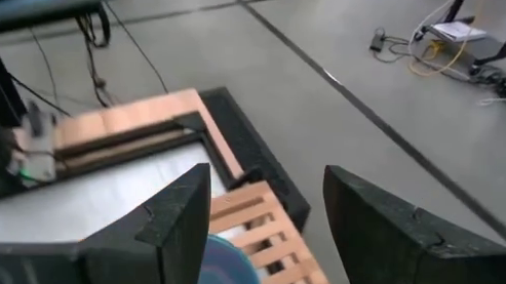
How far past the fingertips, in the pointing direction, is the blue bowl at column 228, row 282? 5.6 in
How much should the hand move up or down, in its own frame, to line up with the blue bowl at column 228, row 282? down by 7.8 in
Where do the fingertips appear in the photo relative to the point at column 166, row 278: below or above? above
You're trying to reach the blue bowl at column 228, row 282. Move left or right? left
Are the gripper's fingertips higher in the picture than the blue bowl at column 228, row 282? yes
